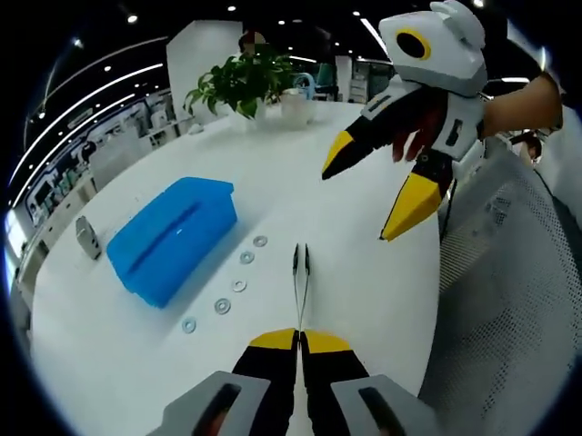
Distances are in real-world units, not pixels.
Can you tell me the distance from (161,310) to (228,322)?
87 millimetres

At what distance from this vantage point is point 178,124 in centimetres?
258.0

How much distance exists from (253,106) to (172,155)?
346 mm

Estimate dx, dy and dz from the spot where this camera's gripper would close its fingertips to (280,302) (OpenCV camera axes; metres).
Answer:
(-0.023, 0.002, 0.053)

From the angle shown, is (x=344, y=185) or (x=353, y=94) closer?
(x=344, y=185)

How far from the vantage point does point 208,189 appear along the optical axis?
0.804ft

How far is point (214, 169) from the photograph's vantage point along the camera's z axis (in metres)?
0.386

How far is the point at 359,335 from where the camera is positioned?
0.464 feet

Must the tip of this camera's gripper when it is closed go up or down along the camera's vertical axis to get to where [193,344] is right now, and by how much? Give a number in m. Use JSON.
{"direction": "down", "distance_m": 0.041}

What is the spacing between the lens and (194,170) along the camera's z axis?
40.1cm

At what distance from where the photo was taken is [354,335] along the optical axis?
14.2 centimetres

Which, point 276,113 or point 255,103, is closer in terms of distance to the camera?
point 255,103

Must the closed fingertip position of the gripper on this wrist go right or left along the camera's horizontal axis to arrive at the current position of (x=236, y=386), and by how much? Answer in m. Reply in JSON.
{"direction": "left", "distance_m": 0.027}

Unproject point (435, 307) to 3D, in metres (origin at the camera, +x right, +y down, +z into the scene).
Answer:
(0.133, 0.071, 0.148)

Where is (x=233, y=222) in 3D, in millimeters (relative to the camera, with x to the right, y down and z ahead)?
(-90, -19, 242)

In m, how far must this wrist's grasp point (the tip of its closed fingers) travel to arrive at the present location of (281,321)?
0.048

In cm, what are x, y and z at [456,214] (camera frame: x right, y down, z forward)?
(21.4, -3.0, 20.2)

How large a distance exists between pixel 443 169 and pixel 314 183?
0.765ft

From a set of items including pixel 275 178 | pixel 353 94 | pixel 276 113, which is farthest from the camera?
pixel 353 94

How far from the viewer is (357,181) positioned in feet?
1.017

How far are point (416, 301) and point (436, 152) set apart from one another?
13.6 cm

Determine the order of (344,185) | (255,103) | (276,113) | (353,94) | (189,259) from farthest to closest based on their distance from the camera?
(353,94)
(276,113)
(255,103)
(344,185)
(189,259)

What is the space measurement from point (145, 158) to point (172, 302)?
0.891 metres

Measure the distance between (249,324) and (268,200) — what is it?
0.184 metres

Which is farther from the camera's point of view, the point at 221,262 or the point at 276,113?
the point at 276,113

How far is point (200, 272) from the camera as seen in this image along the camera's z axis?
7.63 inches

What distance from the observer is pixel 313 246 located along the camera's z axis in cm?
21.4
